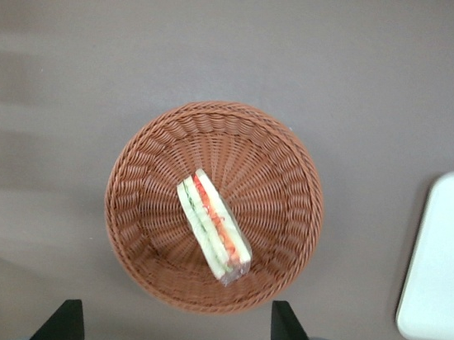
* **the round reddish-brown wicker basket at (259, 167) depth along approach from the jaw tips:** 0.311 m.
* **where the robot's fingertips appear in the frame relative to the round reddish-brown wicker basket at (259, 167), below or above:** Below.
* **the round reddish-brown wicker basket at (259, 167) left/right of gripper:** Right.
